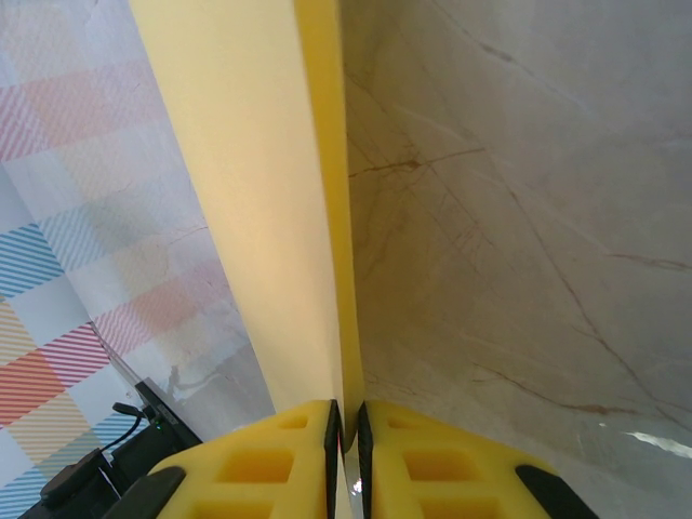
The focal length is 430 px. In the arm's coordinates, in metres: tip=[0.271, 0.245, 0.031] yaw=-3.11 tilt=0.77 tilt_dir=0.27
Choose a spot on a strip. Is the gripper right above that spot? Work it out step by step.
Strip: at (260, 195)
Going straight down, the gripper lands at: (410, 361)
Gap right in the picture ≈ -0.050 m
Gap up in the picture ≈ 0.031 m
Picture right, in the arm's axes = (cos(yaw), sin(yaw)) = (cos(-3.11), sin(-3.11)) = (-1.000, -0.032)
Picture up, in the arm's axes = (-sin(yaw), cos(yaw)) = (0.032, -1.000)
Move = gap right × picture right + gap up × picture up = -0.050 × (-1.000, -0.032) + 0.031 × (0.032, -1.000) = (0.051, -0.029) m
New position = tip + move = (0.271, 0.245) + (0.051, -0.029) = (0.322, 0.216) m
Length of the move = √(0.051² + (-0.029)²) = 0.059 m
Lined up (within 0.02 m)? 0.059 ≥ 0.02, so no
